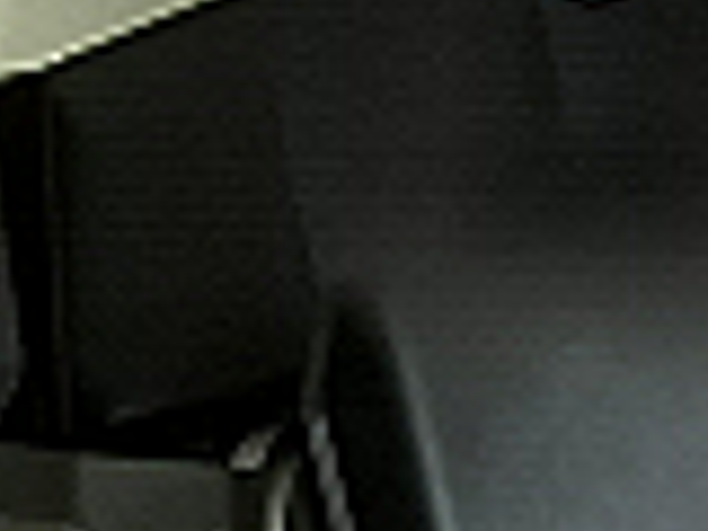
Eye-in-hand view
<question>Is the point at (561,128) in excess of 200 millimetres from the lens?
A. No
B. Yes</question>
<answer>B</answer>
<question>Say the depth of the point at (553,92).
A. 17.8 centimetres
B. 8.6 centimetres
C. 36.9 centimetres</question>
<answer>C</answer>
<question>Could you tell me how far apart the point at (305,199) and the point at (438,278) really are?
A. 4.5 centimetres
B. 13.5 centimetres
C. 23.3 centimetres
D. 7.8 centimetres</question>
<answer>D</answer>
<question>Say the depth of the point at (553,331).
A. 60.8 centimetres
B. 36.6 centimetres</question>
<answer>B</answer>
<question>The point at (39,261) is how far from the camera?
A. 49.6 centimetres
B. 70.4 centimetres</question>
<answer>A</answer>
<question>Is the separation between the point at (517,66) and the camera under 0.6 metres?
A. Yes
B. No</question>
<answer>A</answer>
